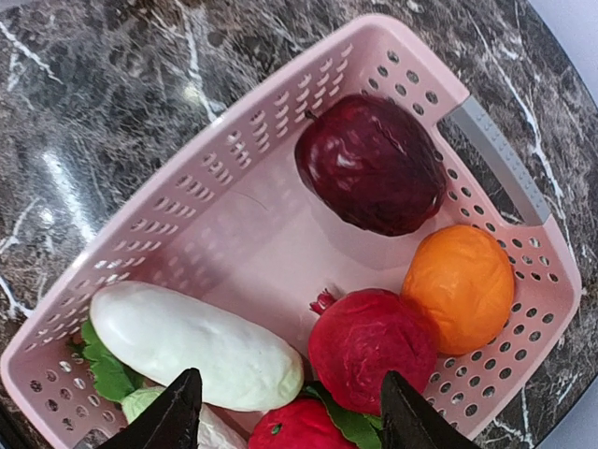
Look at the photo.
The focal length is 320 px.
Which side of the frame should the arm head for if it wants to touch the white radish: left or right? Answer: Left.
To drop the white radish out of the shot soonest, which way should the camera pan, right or left? Answer: Right.
